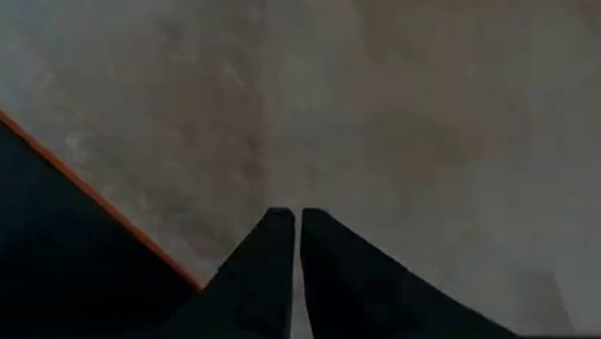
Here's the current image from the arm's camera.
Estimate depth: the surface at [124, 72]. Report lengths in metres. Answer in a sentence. The camera is separated from the surface at [124, 72] by 0.213 m.
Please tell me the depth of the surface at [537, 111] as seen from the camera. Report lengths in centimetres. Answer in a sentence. From where the picture was taken, the surface at [537, 111] is about 18.6 cm away.
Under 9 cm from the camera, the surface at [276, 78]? no
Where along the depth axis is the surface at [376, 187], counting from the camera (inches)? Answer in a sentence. In camera coordinates, the surface at [376, 187] has a depth of 6.9 in.
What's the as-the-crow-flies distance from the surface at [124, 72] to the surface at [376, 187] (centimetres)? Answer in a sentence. Taking depth into account, the surface at [124, 72] and the surface at [376, 187] are 12.5 cm apart.
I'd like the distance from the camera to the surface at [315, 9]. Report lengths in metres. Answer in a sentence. The surface at [315, 9] sits 0.222 m from the camera.
